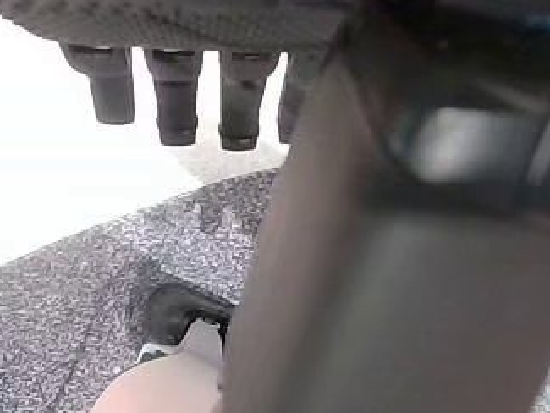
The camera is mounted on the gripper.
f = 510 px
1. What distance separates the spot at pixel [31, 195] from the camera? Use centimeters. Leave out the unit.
49.8
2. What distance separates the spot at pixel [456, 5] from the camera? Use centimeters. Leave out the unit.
5.9
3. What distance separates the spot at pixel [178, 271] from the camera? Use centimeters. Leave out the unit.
52.0
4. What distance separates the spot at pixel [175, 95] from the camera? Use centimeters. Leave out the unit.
17.9
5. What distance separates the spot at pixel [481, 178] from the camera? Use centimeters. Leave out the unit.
5.2
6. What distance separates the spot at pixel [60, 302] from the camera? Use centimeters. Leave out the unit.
50.1
